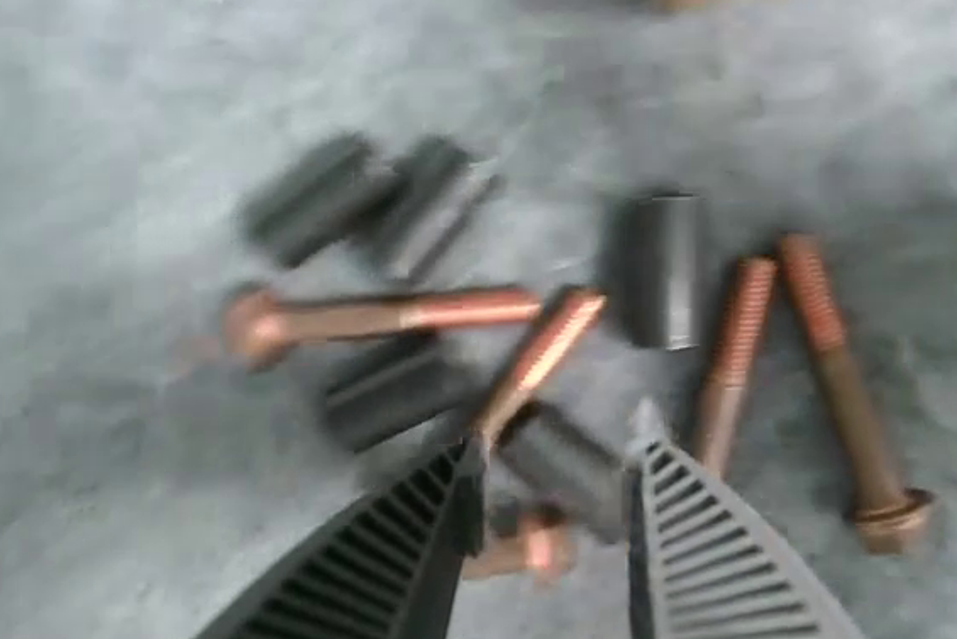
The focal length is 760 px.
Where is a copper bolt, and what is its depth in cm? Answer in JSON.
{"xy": [891, 514], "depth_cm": 17.0}
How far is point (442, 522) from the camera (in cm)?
11.2
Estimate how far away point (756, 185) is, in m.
0.181
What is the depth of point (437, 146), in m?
0.188
